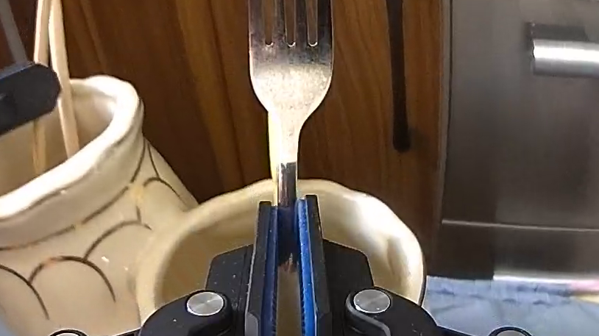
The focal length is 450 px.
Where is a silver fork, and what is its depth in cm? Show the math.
Position in the image: (288, 70)
Edges: (248, 48), (331, 45)
Size in pixels = sqrt((331 - 248)**2 + (48 - 45)**2) = 83 px
Physical size ~ 2.5 cm
Depth = focal length * physical size / size in pixels = 450 * 2.5 / 83 = 13.6 cm
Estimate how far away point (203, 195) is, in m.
0.488
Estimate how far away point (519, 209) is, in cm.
35.5
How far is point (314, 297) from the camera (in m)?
0.082
